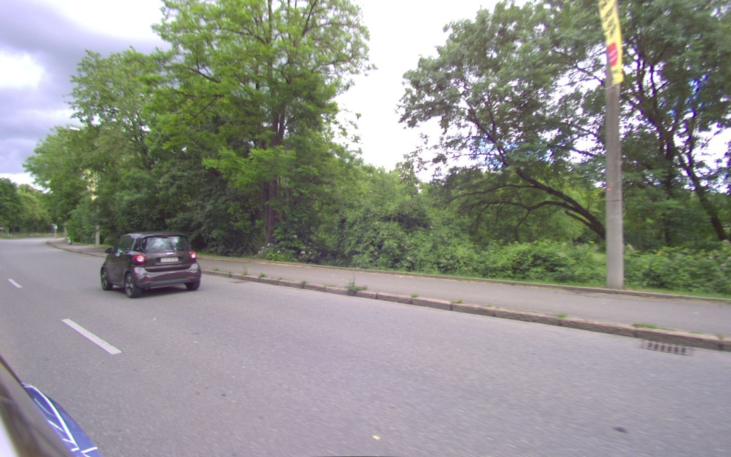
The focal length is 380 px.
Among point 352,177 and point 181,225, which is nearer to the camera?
point 352,177

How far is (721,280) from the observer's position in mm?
7554

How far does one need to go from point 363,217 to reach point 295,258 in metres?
3.96

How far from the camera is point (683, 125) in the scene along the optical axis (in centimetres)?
1405

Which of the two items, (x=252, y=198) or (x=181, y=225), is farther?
(x=181, y=225)

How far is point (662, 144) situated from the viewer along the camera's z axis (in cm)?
1606

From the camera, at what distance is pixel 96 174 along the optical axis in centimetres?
3214

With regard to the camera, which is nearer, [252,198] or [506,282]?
[506,282]

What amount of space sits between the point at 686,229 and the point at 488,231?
484 inches

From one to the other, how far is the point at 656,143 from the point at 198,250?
649 inches

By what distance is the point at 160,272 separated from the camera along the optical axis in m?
7.94

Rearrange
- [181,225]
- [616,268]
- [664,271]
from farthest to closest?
[181,225], [664,271], [616,268]

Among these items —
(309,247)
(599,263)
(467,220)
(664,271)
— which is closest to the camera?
(664,271)

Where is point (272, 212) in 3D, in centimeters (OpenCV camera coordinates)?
(-387, -63, 1690)

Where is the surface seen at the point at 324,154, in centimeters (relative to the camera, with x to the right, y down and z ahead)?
(-144, -290, 1564)

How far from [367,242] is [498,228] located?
12.4m

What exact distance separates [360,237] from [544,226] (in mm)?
14251

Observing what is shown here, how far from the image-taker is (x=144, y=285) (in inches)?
328

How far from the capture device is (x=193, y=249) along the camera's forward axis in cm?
854

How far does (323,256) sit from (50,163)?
4659cm

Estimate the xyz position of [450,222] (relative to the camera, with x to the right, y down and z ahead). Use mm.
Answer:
(3351, -183, 14015)

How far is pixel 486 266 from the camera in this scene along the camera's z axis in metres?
10.7

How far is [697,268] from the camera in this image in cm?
850
